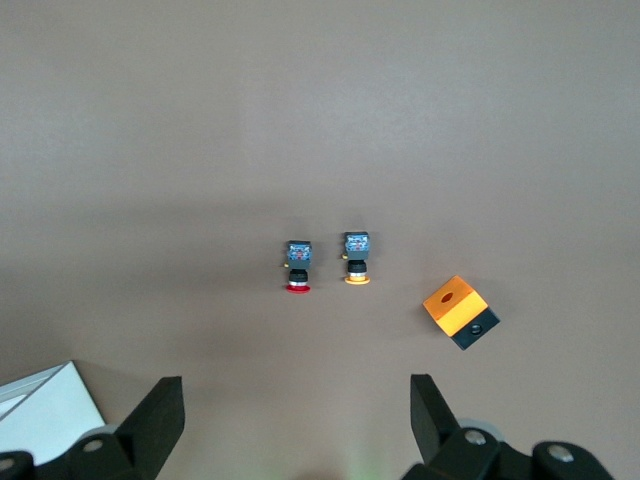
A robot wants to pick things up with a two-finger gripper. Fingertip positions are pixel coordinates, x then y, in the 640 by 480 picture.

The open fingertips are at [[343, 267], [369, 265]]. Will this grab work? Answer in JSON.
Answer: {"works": true}

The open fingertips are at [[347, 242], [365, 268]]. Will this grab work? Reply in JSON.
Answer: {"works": false, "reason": "too_narrow"}

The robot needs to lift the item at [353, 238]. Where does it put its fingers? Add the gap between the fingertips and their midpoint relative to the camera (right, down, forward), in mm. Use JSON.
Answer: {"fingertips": [[339, 256], [373, 255]], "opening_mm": 52, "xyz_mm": [52, 22, 596]}

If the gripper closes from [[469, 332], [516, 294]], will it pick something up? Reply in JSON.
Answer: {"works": false, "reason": "finger_hits_object"}

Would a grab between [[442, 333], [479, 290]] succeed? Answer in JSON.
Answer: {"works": true}

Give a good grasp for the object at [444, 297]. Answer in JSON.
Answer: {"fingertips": [[438, 332], [485, 294]]}

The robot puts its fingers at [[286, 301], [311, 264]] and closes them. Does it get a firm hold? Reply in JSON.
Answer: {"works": false, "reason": "finger_hits_object"}

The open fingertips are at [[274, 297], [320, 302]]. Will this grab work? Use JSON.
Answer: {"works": false, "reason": "misses"}

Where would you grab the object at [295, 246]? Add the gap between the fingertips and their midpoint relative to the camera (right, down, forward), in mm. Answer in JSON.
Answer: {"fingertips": [[282, 265], [316, 266]], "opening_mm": 53, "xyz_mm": [-35, 37, 597]}

